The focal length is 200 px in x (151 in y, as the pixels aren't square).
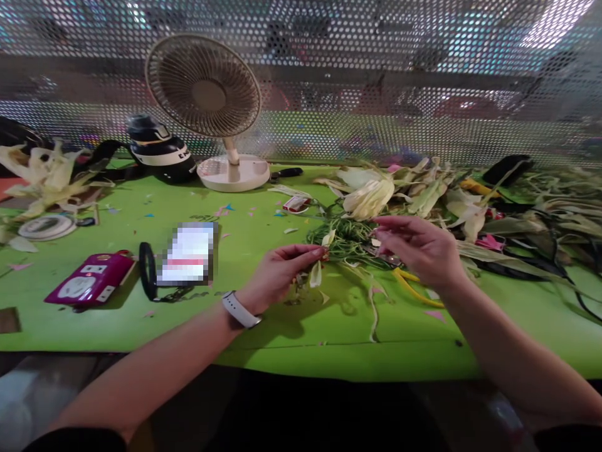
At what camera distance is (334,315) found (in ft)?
0.969

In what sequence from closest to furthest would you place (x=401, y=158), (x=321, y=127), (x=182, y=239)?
1. (x=182, y=239)
2. (x=401, y=158)
3. (x=321, y=127)

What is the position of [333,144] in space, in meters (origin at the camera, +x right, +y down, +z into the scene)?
(0.116, -0.377, 0.689)

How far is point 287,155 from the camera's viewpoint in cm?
64.2

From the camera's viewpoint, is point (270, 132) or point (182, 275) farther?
point (270, 132)

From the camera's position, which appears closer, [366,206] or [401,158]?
[366,206]

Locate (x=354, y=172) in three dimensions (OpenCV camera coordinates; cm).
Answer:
(13.1, -17.4, 48.5)

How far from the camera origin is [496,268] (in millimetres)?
370

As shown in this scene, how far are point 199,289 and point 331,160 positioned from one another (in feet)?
1.906

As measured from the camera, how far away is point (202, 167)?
1.759 feet

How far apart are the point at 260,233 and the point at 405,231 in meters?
0.277

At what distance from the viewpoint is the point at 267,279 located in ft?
0.831

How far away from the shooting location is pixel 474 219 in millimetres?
421

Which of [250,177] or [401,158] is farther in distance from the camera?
[401,158]

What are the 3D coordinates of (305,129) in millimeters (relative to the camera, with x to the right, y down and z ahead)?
(16, -477, 731)

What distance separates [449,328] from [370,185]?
13.35 inches

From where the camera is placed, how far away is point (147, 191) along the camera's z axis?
0.498 m

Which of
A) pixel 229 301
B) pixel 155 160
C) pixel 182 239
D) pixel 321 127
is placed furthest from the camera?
pixel 321 127

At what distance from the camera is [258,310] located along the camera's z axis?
25.1 centimetres

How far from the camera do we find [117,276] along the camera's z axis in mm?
326

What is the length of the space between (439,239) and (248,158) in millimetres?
556

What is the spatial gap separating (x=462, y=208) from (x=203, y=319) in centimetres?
57.4

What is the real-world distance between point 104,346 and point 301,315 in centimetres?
28.5
